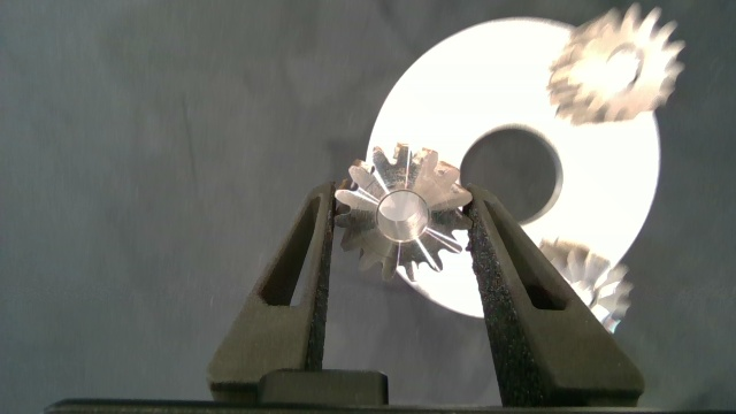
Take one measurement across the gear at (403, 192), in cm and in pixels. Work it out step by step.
Real size: about 3.7 cm
Opposite edges: (403, 145), (403, 266)
Size in the image = 266 - 145 = 121 px
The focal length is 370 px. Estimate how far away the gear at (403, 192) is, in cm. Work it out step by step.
Depth = focal length * real size / size in the image = 370 * 3.7 / 121 = 11.3 cm
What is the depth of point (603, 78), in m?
0.141
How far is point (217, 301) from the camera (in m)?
0.191
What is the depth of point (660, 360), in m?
0.195
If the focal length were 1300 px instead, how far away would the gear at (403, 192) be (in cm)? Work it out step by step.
Depth = focal length * real size / size in the image = 1300 * 3.7 / 121 = 39.8 cm
